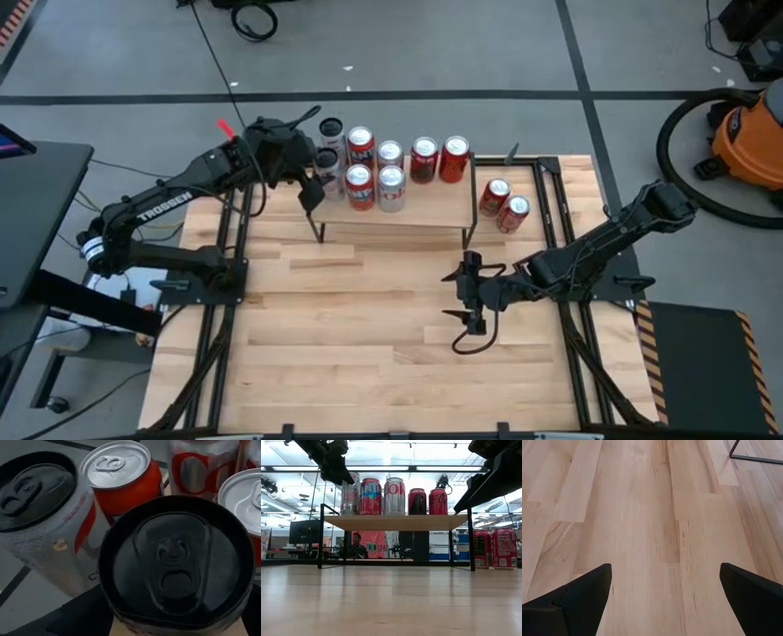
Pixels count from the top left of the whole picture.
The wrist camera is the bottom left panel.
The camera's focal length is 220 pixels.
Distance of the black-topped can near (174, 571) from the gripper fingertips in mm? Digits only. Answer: 31
